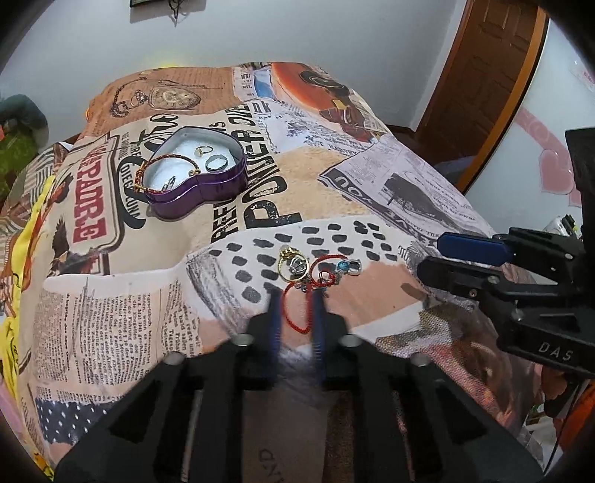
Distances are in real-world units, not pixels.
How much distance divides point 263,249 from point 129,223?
0.141 meters

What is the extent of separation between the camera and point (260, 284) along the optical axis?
5.26 inches

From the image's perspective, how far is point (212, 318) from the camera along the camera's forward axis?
0.374ft

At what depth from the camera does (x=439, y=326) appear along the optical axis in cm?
11.2

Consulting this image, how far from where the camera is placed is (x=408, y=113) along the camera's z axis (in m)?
1.749

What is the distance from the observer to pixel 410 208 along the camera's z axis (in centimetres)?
24.3

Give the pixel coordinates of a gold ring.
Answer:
[292,262]

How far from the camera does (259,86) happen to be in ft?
1.811

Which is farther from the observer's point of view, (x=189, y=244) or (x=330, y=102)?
(x=330, y=102)

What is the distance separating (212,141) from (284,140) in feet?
0.305

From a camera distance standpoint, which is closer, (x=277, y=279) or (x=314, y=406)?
(x=314, y=406)

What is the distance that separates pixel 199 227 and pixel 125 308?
9.3 cm

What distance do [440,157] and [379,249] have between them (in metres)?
2.040

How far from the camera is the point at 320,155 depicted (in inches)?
9.34

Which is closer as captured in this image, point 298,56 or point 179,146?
point 179,146

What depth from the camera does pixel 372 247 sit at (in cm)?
16.5

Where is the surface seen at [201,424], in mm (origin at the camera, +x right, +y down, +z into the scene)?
(-25, 47, 40)

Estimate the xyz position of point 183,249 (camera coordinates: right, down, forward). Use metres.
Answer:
(-0.092, 0.008, 0.167)

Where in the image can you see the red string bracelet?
(298, 301)

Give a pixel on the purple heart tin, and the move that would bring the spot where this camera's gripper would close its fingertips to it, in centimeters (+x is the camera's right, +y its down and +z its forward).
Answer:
(193, 167), offset (-9.8, -10.3, 6.2)
